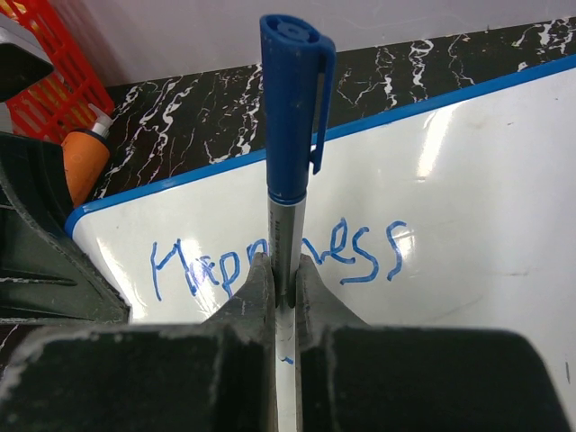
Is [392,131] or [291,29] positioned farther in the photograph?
[392,131]

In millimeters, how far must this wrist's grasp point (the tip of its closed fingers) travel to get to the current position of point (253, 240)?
40

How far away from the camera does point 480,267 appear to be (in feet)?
0.539

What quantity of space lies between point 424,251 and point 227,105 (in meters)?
0.393

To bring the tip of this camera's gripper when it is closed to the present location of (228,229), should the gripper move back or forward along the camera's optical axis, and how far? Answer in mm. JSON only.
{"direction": "forward", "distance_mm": 36}

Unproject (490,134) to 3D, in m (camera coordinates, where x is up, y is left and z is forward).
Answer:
(0.039, -0.091, 0.160)

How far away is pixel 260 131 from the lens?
43.5cm

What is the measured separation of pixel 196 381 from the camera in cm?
3.8

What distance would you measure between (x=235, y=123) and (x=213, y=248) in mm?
307

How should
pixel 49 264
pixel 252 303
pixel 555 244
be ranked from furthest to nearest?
pixel 49 264 → pixel 555 244 → pixel 252 303

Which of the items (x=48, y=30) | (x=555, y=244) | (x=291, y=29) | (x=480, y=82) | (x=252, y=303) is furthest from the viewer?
(x=48, y=30)

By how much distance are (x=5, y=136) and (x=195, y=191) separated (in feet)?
0.340

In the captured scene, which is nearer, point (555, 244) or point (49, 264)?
point (555, 244)

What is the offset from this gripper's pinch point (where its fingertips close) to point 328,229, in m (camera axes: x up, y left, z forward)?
(0.015, -0.020, 0.026)

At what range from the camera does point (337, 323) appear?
79 millimetres

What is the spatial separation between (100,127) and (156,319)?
0.389 metres

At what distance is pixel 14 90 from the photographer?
202mm

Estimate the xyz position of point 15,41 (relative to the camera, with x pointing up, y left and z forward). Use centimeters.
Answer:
(9.1, 14.0, 17.8)

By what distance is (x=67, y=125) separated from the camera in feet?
1.589

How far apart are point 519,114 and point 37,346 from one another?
187 millimetres

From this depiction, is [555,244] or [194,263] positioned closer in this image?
[555,244]

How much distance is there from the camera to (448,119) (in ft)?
0.534

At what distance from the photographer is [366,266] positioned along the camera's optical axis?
0.174m

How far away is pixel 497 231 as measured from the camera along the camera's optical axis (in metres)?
0.162

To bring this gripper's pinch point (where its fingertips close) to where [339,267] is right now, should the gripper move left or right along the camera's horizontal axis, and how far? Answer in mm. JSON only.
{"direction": "right", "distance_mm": 26}

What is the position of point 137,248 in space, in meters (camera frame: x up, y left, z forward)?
(-0.016, 0.086, 0.196)

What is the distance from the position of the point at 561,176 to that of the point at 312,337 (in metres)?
0.151
